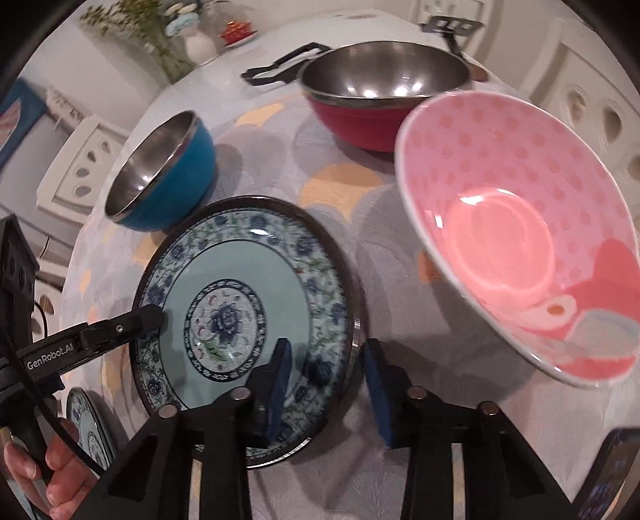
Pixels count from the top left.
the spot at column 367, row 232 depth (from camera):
143 millimeters.
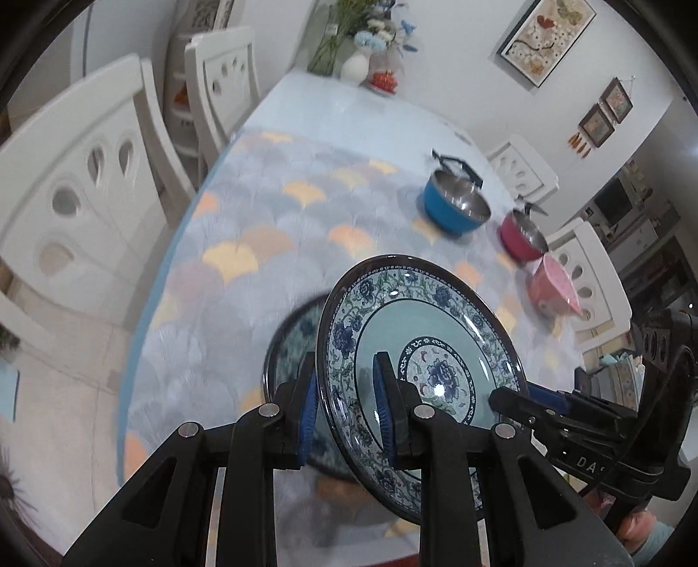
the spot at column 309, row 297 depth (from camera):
259 millimeters.
